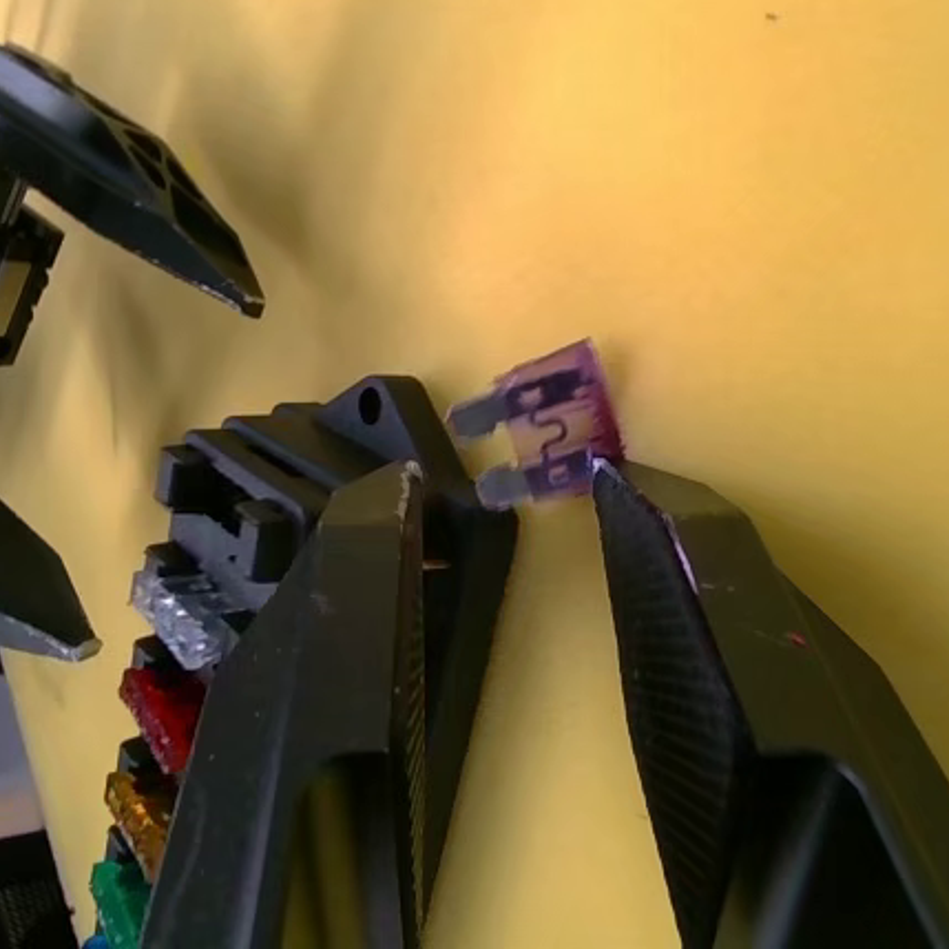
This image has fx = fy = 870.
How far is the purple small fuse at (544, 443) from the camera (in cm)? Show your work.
Actual span ≈ 1.6 cm
Edge pixels: (514, 370), (566, 495)
Span in the image = √((566 - 514)² + (495 - 370)²) = 135 px
Distance from the camera = focal length × actual span / span in the image = 870 × 1.6 / 135 = 10.3 cm
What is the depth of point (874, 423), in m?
0.081
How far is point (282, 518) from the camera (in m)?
0.110
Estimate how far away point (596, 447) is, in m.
0.102
